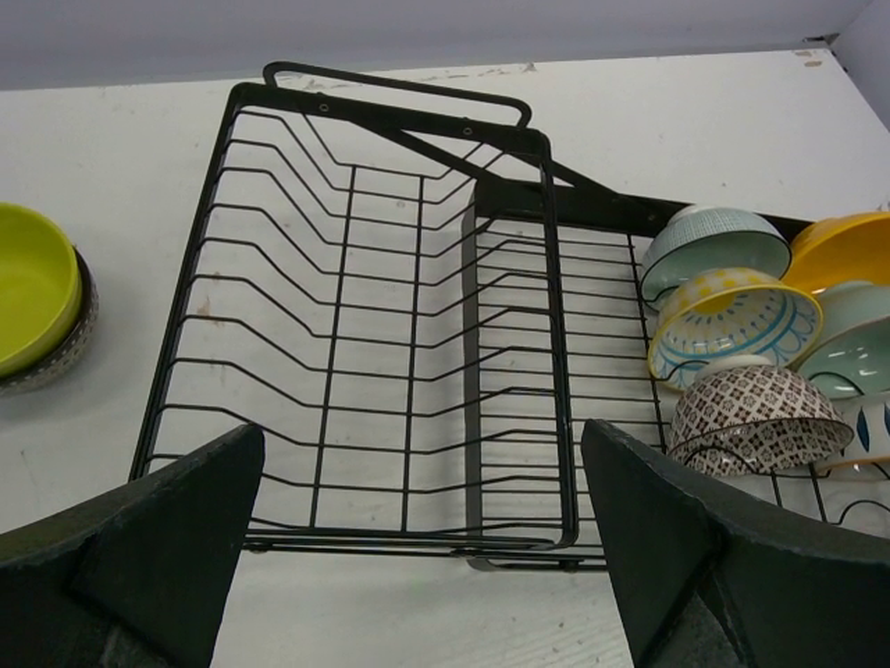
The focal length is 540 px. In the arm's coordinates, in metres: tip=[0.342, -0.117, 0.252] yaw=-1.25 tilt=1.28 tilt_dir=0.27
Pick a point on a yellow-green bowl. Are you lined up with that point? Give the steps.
Yellow-green bowl: at (42, 288)
Going straight down, the gripper lands at: (375, 522)
Error right in the image ≈ -0.229 m
Error up in the image ≈ 0.138 m
Image right, in the arm's axes = (cos(yaw), sin(yaw)) = (cos(-1.25), sin(-1.25)) = (0.315, -0.949)
Image up, in the arm's axes = (-sin(yaw), cos(yaw)) = (0.949, 0.315)
Move = error right × image right + error up × image up = -0.229 × (0.315, -0.949) + 0.138 × (0.949, 0.315) = (0.059, 0.261) m
Goal = tip + move = (0.342, -0.117) + (0.059, 0.261) = (0.401, 0.144) m
Distance to move = √(0.059² + 0.261²) = 0.268 m
Lined up (within 0.02 m)? 0.268 ≥ 0.02, so no
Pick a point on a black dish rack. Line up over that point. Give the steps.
Black dish rack: at (406, 295)
Going straight down, the gripper lands at: (375, 522)
Error right in the image ≈ 0.015 m
Error up in the image ≈ 0.175 m
Image right, in the arm's axes = (cos(yaw), sin(yaw)) = (cos(-1.25), sin(-1.25)) = (0.315, -0.949)
Image up, in the arm's axes = (-sin(yaw), cos(yaw)) = (0.949, 0.315)
Move = error right × image right + error up × image up = 0.015 × (0.315, -0.949) + 0.175 × (0.949, 0.315) = (0.171, 0.041) m
Goal = tip + move = (0.342, -0.117) + (0.171, 0.041) = (0.513, -0.076) m
Distance to move = √(0.171² + 0.041²) = 0.176 m
Already lined up (within 0.02 m)? 0.176 ≥ 0.02, so no
